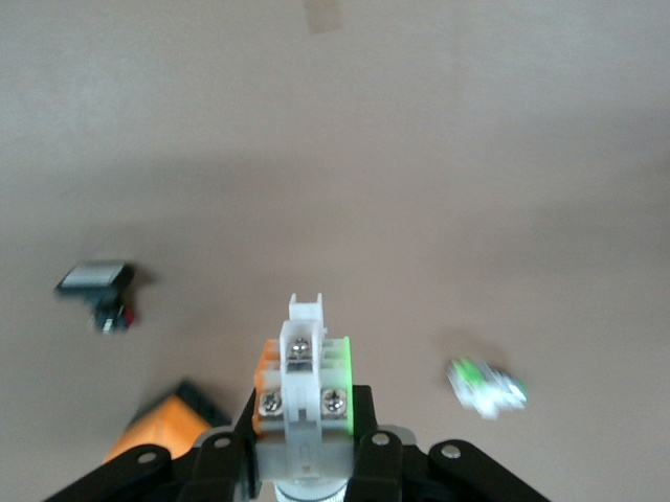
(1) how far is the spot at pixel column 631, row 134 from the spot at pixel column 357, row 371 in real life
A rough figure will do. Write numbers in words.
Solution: three hundred eight millimetres
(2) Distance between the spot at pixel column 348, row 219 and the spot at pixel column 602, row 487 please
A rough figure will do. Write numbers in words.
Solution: four hundred twenty-seven millimetres
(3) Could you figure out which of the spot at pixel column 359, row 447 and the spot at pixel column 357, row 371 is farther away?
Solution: the spot at pixel column 357, row 371
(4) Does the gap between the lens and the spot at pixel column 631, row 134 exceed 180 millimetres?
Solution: yes
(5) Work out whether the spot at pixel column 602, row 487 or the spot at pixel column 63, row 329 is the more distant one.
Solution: the spot at pixel column 602, row 487
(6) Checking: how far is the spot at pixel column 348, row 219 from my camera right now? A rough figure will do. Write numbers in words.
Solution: three hundred forty millimetres
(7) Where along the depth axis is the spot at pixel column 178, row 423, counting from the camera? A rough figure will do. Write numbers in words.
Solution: three hundred fifty-four millimetres
